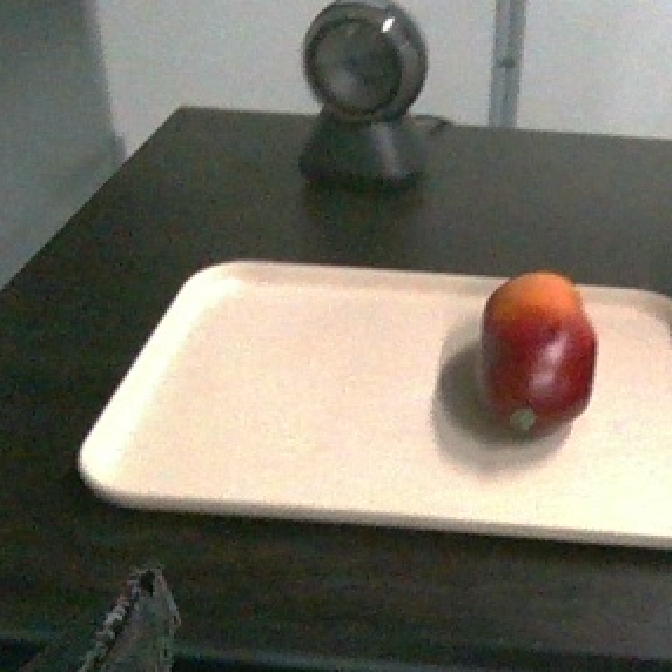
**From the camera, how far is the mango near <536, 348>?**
It's about 44.6 centimeters away.

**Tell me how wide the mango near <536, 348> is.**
roughly 5.6 centimeters

